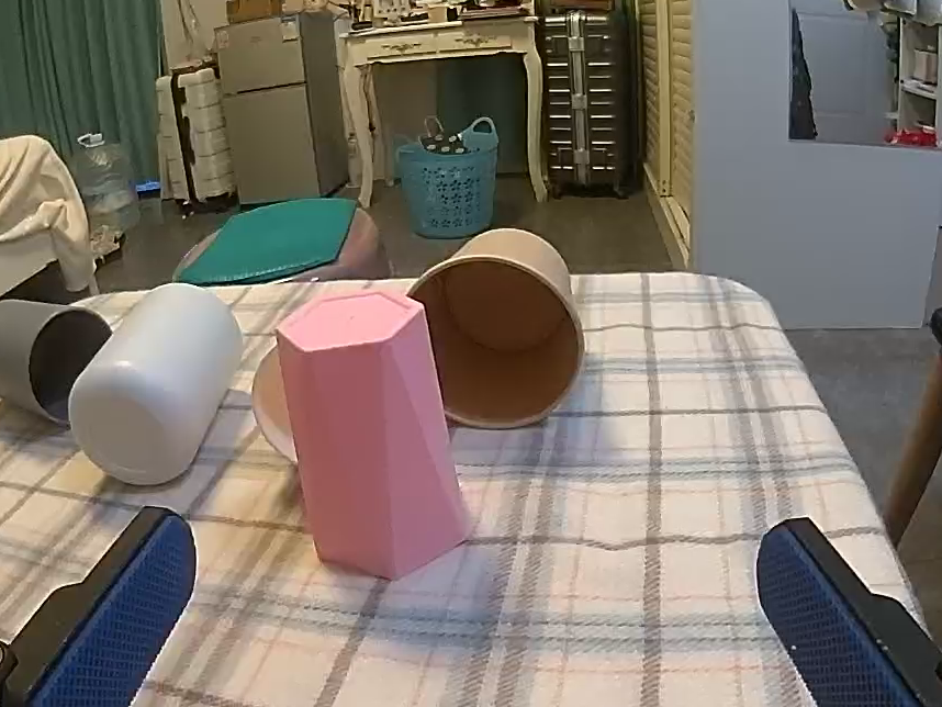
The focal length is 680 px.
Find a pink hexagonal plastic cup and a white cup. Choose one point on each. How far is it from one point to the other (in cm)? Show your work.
Pink hexagonal plastic cup: at (384, 506), depth ≈ 23.2 cm
White cup: at (147, 397), depth ≈ 27.5 cm
Gap in the image plane ≈ 11.9 cm
Depth gap = 27.5 - 23.2 = 4.3 cm
Total distance = √(gap in the image plane² + depth gap²) = √(11.9² + 4.3²) = 12.7 cm
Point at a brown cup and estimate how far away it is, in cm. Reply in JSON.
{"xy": [501, 313], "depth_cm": 38.7}
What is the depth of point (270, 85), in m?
2.587
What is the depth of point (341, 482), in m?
0.232
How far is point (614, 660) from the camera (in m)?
0.198
